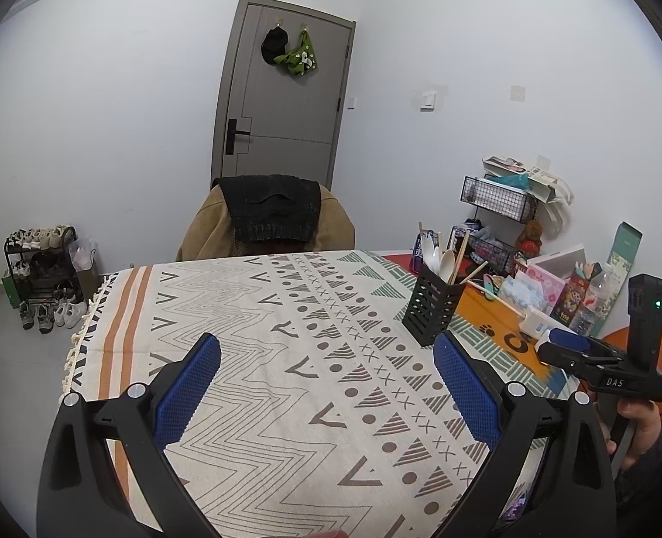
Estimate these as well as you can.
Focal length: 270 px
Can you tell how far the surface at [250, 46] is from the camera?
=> 4.0 feet
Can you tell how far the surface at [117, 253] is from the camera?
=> 4.6 feet
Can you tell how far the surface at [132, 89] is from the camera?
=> 3.2 feet
